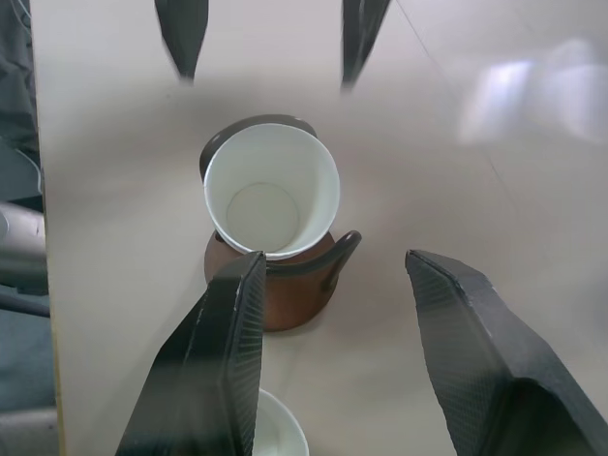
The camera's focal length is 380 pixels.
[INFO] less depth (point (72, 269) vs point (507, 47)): Point (72, 269).
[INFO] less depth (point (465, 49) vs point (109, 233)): Point (109, 233).
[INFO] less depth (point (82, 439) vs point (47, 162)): Point (82, 439).
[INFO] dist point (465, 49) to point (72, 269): 460 mm.
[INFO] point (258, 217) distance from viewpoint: 292 mm.
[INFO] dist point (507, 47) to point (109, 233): 480 mm.
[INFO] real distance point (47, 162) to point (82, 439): 221 mm.
